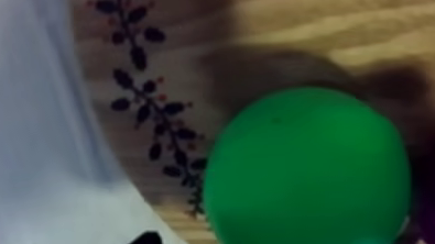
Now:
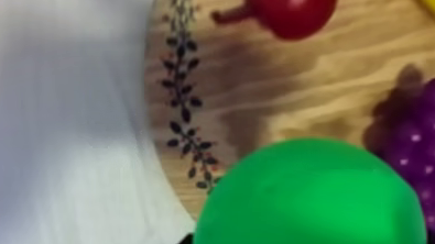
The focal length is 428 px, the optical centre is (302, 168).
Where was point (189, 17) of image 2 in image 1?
out of view
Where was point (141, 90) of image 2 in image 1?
[70, 20]
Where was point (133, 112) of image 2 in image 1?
[61, 56]
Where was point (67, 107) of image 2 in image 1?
out of view
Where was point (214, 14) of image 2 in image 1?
out of view
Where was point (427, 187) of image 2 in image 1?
out of view
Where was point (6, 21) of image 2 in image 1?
out of view
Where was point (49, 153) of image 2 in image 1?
out of view
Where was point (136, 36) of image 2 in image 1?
out of view
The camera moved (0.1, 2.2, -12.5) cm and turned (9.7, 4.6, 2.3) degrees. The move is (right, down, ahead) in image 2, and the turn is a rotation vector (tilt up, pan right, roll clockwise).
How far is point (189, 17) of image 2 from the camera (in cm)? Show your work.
Match in image 1: out of view, so can't triangulate
Depth: about 25.2 cm
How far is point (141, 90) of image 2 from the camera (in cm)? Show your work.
Match in image 1: (70, 20)
Lens distortion: too large to triangulate
Depth: about 27.3 cm
